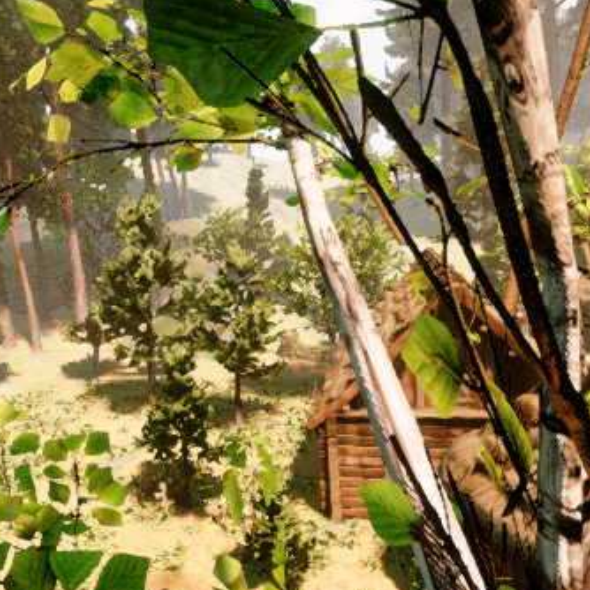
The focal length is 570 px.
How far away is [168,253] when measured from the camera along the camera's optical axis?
2957 centimetres

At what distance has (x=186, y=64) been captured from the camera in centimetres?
119

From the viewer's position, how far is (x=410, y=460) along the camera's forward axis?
2008 mm

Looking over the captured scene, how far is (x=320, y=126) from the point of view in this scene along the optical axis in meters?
4.13

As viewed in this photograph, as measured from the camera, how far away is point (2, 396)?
112 feet

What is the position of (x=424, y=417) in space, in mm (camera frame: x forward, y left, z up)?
(18439, -3965, -3902)

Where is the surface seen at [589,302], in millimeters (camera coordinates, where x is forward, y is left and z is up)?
(39512, -18776, -581)

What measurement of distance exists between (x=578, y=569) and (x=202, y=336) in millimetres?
26312

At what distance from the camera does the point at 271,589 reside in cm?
453

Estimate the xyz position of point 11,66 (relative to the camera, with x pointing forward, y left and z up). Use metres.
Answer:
(43.13, 22.84, 18.31)

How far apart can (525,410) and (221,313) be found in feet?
53.1

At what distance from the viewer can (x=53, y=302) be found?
65528 millimetres

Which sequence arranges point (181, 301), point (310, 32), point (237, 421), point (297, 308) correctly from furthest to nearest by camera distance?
point (297, 308)
point (181, 301)
point (237, 421)
point (310, 32)

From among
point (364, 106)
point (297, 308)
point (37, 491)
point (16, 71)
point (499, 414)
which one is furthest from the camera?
point (16, 71)

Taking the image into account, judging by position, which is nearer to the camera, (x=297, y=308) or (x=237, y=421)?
(x=237, y=421)

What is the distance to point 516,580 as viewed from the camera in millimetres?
13224

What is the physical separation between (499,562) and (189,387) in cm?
1163

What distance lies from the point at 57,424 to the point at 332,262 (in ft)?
94.2

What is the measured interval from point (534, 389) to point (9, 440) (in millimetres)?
23553

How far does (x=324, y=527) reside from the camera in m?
19.0

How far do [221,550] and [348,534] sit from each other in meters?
4.15

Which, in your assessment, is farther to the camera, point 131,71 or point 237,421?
point 237,421

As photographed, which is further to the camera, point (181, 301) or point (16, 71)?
point (16, 71)
